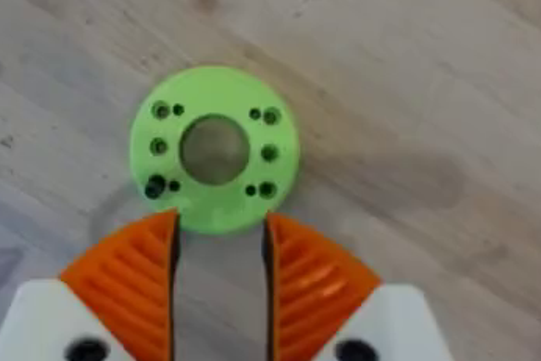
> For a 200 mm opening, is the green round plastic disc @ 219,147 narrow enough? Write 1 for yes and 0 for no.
1
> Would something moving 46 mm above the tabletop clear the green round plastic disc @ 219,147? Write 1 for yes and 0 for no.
1
